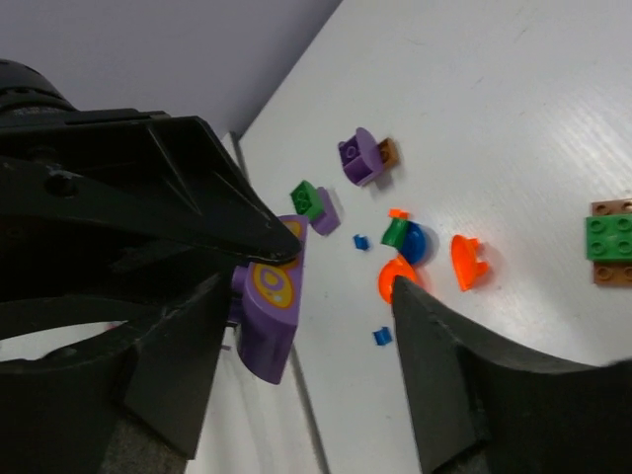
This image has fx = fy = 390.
Give me the range from the camera to the purple rounded brick at (360, 158). Give it in centimetres. A rough figure will do.
43 cm, roughly.
How much farther into the scene does the spot at pixel (97, 64) lie than the spot at pixel (470, 123)? Give it in centimetres. A rough figure will do.
Looks like 22 cm.
please estimate depth for the spot at pixel (293, 316)
Give it in centimetres. A rough figure will do.
Approximately 13 cm.
Can you tell how far the green-on-brown square brick at (612, 242) is from the camera? Give it in centimetres. A rough figure will do.
That's 27 cm.
